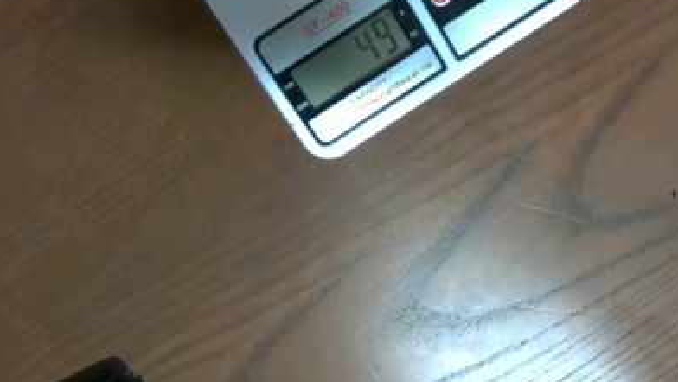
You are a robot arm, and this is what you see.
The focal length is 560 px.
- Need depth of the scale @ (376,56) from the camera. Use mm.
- 251 mm.
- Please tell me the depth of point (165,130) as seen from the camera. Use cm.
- 28 cm.
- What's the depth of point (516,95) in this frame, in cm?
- 27 cm.
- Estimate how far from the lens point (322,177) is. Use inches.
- 11 in.
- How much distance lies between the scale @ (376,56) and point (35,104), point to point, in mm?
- 159 mm.
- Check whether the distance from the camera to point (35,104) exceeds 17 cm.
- Yes.
